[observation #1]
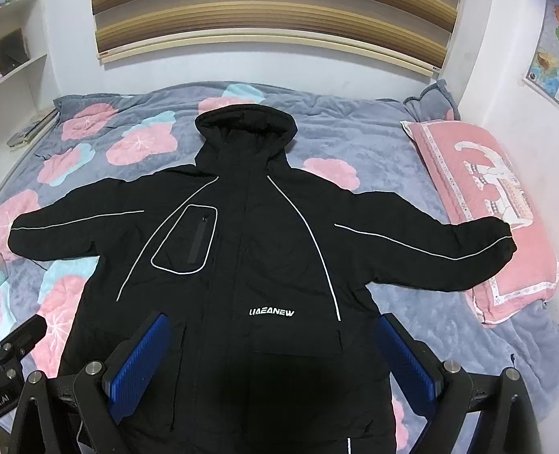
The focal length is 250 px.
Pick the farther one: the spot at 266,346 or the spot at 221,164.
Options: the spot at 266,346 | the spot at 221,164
the spot at 221,164
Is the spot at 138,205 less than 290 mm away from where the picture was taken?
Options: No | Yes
No
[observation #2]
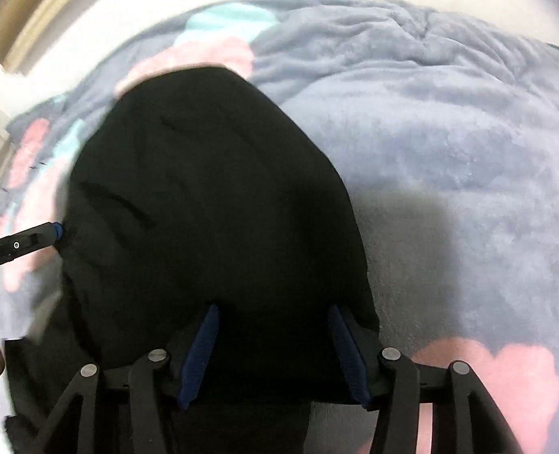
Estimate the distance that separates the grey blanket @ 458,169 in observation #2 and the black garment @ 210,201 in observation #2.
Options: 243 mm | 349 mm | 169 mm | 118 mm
169 mm
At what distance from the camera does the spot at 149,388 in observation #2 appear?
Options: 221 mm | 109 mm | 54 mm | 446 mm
54 mm
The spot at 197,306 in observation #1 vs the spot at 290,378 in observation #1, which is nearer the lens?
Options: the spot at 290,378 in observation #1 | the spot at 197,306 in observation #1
the spot at 290,378 in observation #1
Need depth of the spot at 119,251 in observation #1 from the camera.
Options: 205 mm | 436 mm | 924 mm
436 mm
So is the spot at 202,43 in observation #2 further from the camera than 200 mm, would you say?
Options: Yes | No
Yes
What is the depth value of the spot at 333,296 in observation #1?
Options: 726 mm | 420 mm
420 mm
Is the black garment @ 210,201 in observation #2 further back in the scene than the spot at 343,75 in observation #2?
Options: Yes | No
No
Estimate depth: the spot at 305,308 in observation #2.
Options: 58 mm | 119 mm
119 mm
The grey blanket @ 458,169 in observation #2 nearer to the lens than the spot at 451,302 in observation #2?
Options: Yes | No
No
